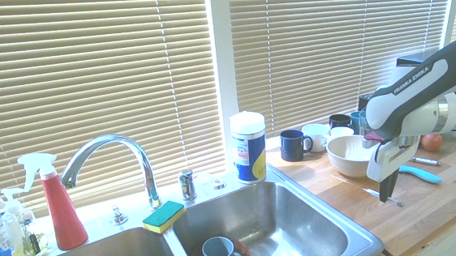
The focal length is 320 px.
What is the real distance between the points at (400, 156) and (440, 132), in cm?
15.3
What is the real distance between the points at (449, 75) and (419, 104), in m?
0.069
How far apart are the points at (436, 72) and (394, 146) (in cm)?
27.7
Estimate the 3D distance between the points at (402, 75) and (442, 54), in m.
0.197
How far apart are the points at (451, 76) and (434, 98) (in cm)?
5.1
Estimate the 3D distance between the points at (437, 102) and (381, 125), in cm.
11.3
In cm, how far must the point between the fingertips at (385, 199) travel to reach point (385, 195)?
2.7
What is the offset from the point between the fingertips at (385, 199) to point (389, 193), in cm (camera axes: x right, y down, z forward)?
0.4, -2.0, -2.1
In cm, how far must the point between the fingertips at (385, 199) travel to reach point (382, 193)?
3.0
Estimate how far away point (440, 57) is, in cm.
48.1
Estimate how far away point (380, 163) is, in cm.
70.5
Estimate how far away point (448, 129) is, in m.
0.624
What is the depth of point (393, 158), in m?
0.750
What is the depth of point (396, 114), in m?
0.569
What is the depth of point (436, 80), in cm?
48.9
